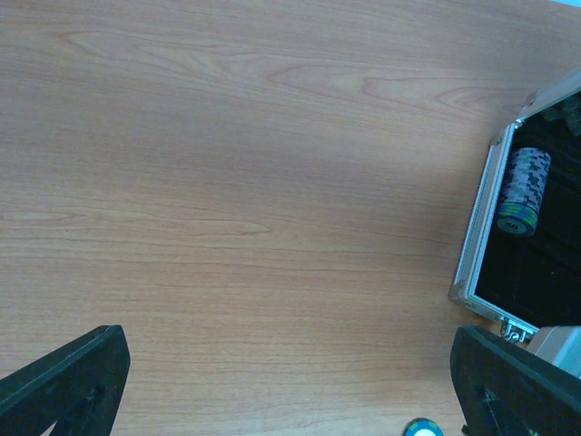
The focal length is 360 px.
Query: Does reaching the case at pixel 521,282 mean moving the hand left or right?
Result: right
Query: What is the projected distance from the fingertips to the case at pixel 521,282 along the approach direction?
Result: 22.2 cm
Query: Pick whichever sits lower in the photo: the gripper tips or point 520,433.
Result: point 520,433
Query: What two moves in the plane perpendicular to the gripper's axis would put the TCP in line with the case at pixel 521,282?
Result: 23.2 cm to the right, then 13.2 cm down
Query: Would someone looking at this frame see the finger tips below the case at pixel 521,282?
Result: yes
